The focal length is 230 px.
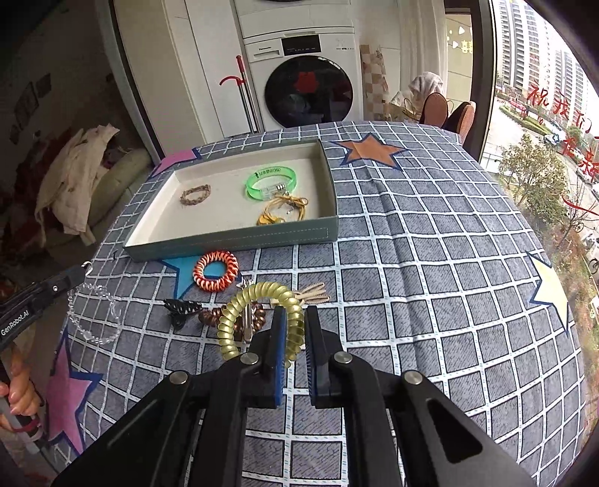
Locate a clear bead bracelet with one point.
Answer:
(91, 314)

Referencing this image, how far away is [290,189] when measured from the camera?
1.027 ft

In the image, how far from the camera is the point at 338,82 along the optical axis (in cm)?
98.4

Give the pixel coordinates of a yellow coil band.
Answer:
[258,318]

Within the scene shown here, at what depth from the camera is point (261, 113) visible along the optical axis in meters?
1.135

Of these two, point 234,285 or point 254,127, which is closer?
point 234,285

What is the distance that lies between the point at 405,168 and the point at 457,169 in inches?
4.44

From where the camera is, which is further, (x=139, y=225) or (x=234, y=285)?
(x=139, y=225)

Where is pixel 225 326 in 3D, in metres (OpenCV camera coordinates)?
(-0.041, 0.042, 0.130)

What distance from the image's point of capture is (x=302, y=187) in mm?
322

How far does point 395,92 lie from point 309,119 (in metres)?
0.594

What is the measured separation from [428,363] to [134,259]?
1.223 ft

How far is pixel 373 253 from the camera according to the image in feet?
0.762

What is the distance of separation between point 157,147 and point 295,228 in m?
1.188

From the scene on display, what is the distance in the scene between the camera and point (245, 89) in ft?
2.868

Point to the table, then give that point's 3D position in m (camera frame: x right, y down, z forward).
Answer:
[430, 281], at (0.136, 0.025, 0.198)

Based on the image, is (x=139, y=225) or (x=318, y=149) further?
(x=318, y=149)

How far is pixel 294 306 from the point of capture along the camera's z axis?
126 mm

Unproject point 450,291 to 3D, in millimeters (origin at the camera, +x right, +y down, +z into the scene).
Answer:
(156, 35, 187)

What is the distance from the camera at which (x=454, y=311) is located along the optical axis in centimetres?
17.5
